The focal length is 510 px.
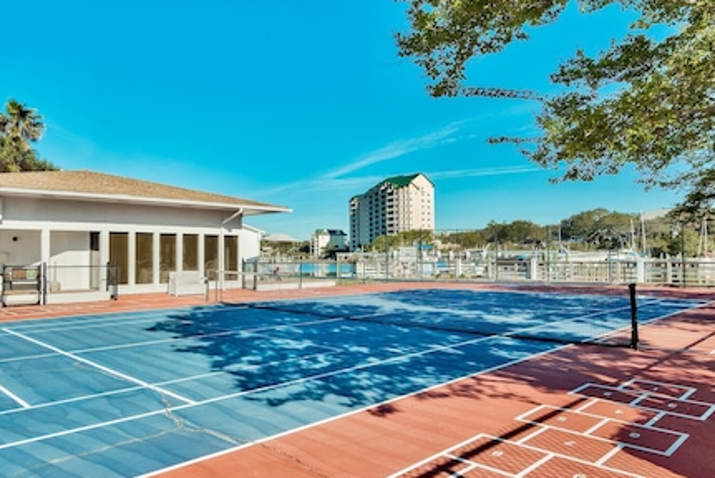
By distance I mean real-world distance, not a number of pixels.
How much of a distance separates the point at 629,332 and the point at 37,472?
12367 millimetres

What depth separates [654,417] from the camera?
6252 mm

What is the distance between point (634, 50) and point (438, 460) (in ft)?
24.3

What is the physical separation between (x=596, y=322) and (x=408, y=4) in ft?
36.2

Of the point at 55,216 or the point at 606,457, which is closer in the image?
the point at 606,457

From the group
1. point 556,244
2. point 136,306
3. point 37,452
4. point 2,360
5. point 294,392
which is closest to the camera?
point 37,452

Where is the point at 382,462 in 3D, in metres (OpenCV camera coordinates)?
(0.22, 2.09, 4.87)

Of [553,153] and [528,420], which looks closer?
[528,420]

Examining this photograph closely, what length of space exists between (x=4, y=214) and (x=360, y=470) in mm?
18031

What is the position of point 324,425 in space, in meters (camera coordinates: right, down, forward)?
(-0.39, 2.12, 5.88)

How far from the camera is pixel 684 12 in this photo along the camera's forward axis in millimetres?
7964

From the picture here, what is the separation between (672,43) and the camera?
8625 mm

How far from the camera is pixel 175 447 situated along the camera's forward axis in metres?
5.15

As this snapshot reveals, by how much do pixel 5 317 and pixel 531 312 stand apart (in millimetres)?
15958

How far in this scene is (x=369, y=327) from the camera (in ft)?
43.4

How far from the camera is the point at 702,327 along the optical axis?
529 inches

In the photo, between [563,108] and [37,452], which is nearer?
[37,452]

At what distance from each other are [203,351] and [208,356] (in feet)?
1.78

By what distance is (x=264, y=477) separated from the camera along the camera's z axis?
450 centimetres

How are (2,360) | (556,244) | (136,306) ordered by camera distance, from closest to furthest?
(2,360) → (136,306) → (556,244)

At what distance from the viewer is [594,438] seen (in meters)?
5.53

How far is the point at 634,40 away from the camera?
8.66 meters

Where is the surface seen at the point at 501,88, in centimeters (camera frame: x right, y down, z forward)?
(202, -212, 717)
